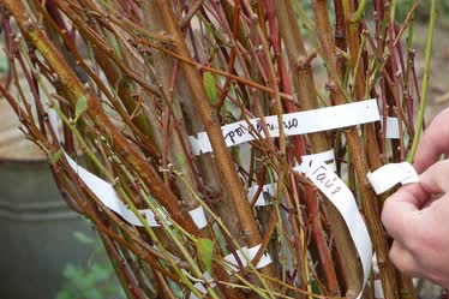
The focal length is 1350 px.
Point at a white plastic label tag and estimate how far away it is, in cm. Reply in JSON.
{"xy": [293, 124], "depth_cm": 110.1}
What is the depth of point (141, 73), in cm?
116.4
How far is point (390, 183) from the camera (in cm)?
109.8
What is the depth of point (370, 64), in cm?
111.9
